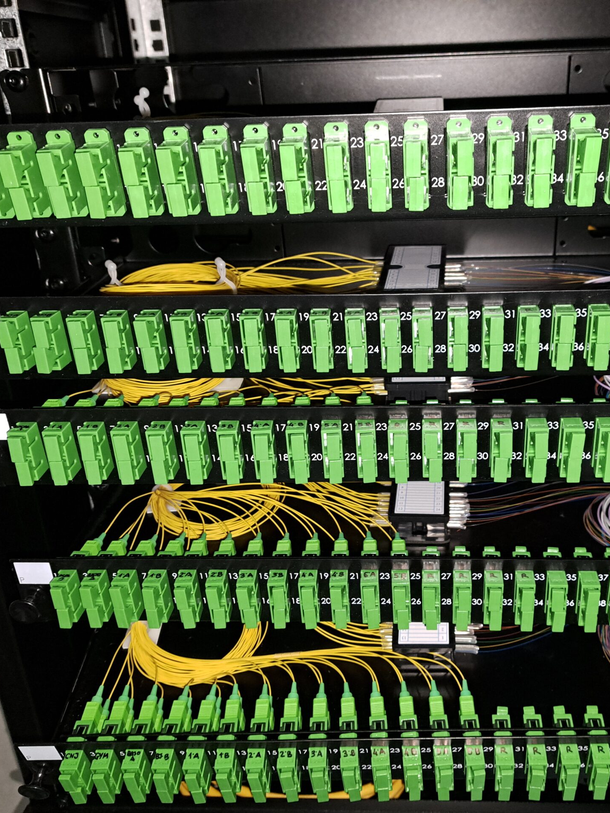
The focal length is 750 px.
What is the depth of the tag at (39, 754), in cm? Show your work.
Edge pixels: (21, 753), (59, 753)
True span ≈ 2.1 cm
Span in the image = 59 - 21 = 38 px
Depth = focal length * true span / span in the image = 750 * 2.1 / 38 = 41.4 cm
